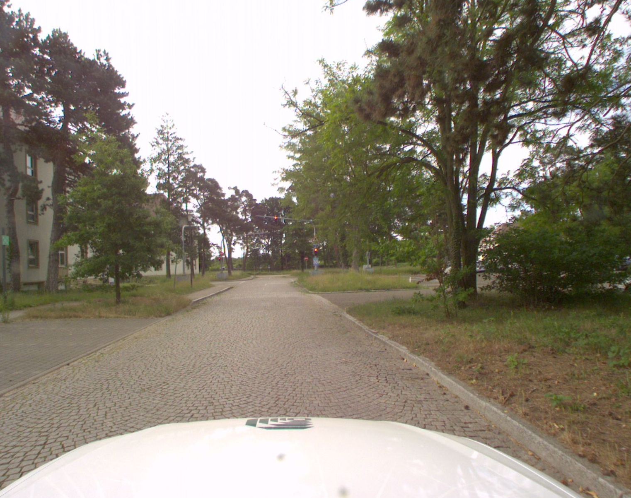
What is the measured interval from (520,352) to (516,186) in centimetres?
918

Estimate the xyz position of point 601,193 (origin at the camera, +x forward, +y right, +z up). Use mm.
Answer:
(10593, 6803, 1290)

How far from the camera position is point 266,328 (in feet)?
32.9

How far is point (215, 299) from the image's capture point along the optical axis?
2087cm

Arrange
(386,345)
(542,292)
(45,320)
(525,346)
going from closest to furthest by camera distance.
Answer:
(525,346), (386,345), (542,292), (45,320)

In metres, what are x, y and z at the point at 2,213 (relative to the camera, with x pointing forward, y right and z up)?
(25.81, -21.87, 2.47)

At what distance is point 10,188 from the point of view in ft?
73.6

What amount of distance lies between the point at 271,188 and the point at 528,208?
27.6 ft

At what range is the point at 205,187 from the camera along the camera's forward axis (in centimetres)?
5892

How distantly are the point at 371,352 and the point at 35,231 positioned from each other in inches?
1274

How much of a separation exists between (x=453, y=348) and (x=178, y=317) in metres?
10.4

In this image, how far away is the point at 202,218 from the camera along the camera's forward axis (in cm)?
6738

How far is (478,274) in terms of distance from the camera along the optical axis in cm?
1227

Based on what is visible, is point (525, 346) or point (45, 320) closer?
point (525, 346)

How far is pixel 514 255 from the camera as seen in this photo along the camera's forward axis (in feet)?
36.5

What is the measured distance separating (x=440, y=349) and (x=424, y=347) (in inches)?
16.7

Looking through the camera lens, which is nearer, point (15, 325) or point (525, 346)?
point (525, 346)

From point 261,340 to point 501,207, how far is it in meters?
10.1

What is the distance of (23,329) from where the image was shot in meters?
11.1

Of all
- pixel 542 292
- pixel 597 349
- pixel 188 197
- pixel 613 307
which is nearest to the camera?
pixel 597 349

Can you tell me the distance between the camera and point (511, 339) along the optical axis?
6385 millimetres

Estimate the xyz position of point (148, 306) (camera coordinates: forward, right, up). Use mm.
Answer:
(14617, -6432, -2159)

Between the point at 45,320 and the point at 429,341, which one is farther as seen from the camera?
the point at 45,320
